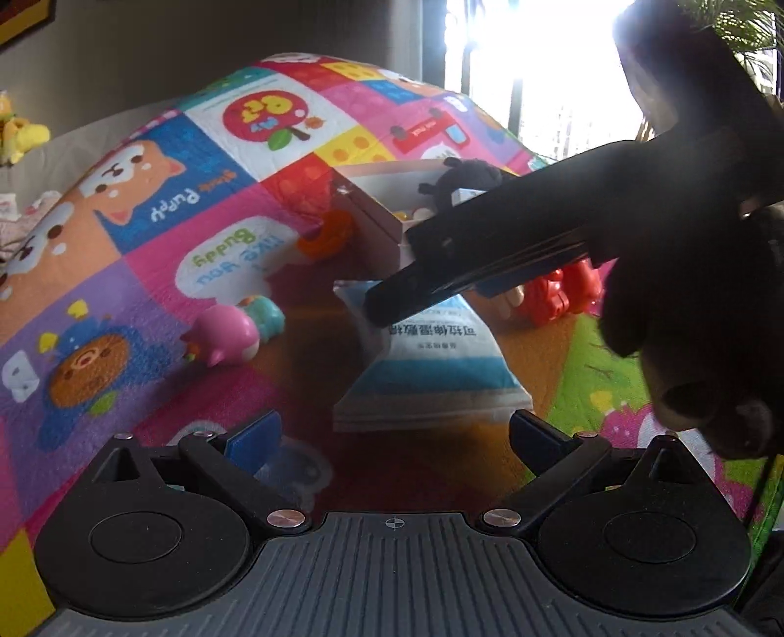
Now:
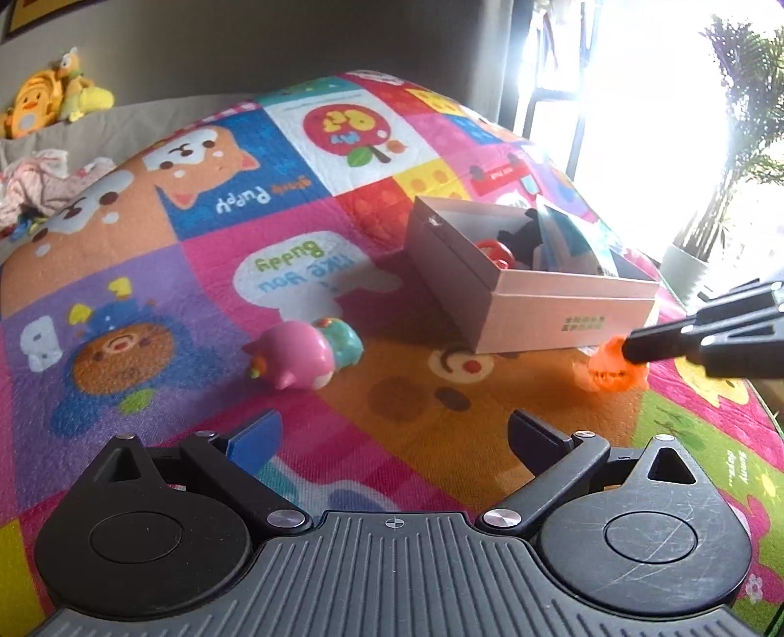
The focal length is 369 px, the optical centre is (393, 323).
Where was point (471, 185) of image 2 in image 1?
[393, 146]
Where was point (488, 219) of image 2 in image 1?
[407, 175]
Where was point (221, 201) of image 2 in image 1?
[154, 210]
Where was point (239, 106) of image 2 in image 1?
[161, 116]
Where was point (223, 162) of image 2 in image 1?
[152, 173]
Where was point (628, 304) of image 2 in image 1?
hidden
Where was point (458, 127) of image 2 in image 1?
[375, 91]
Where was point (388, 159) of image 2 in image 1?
[308, 136]
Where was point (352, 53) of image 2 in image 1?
[273, 37]
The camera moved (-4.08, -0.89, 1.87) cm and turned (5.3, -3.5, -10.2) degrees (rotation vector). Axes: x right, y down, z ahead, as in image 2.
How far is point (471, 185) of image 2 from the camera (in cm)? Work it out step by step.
In image 1: (393, 146)
Lens distortion: too large to triangulate
Depth ≈ 52.6 cm
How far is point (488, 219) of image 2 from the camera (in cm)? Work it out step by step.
In image 1: (407, 175)
Lens distortion: too large to triangulate
Depth ≈ 42.5 cm
